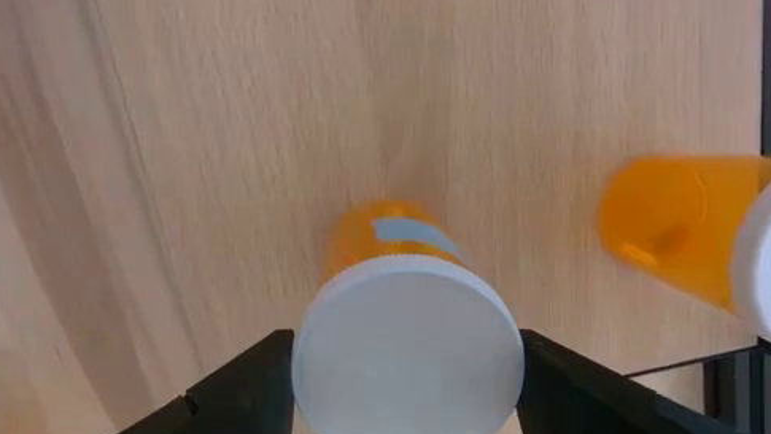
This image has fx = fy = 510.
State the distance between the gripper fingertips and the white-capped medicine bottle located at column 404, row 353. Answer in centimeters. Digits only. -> 1.6
